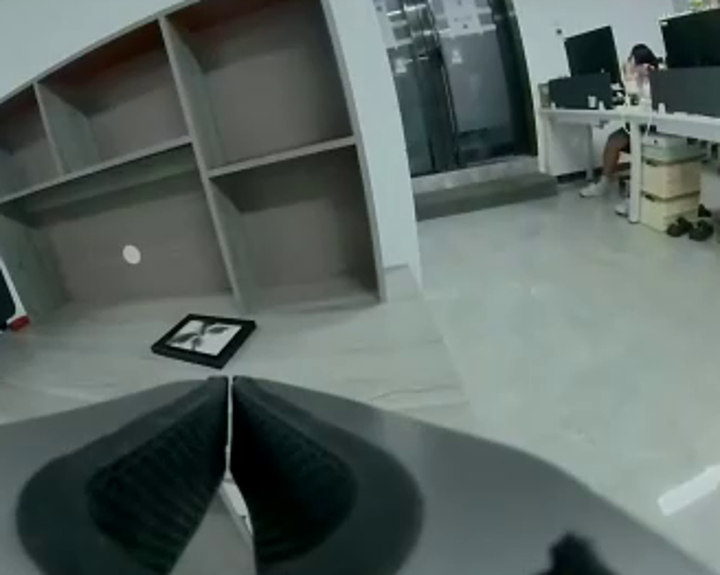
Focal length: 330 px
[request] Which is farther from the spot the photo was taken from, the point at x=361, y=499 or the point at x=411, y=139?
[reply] The point at x=411, y=139.
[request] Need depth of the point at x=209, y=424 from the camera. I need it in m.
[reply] Roughly 0.097 m.
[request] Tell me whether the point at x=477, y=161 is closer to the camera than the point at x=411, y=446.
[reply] No.
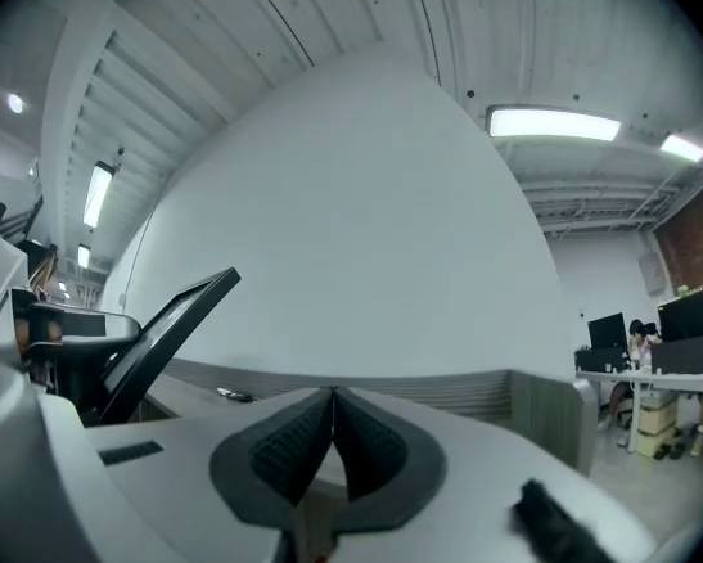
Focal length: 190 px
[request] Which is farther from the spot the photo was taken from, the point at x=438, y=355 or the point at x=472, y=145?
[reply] The point at x=472, y=145.
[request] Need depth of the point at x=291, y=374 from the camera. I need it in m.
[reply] Roughly 0.255 m.
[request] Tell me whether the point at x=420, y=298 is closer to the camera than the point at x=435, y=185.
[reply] Yes.
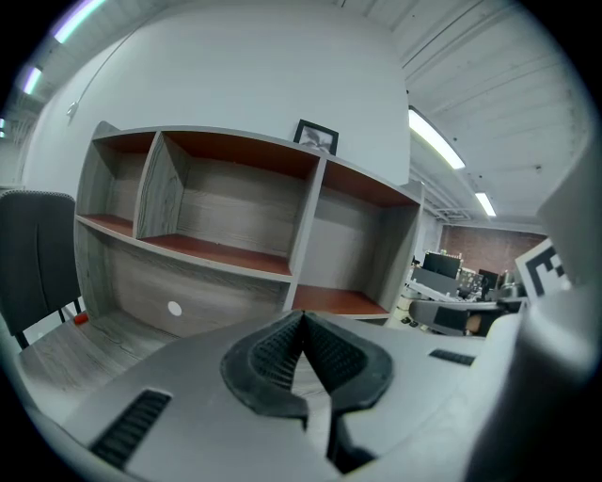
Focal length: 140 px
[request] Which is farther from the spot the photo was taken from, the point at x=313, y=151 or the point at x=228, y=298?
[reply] The point at x=228, y=298.
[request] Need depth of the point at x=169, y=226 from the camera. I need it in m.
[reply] Roughly 0.268 m.
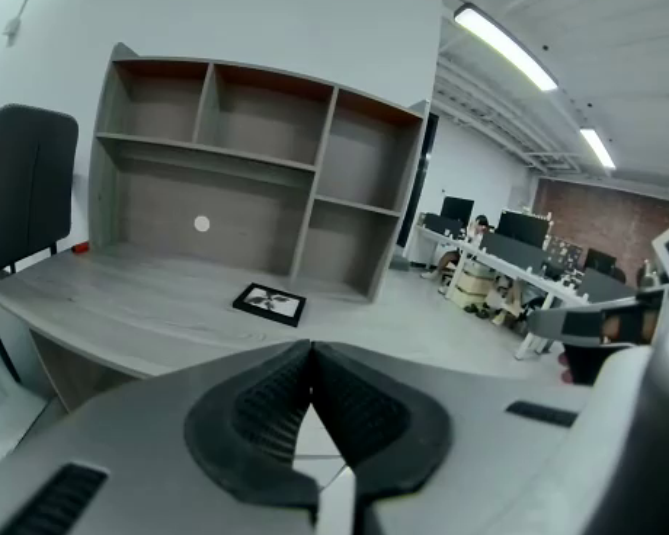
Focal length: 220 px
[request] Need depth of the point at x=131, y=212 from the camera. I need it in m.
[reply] Roughly 0.515 m.
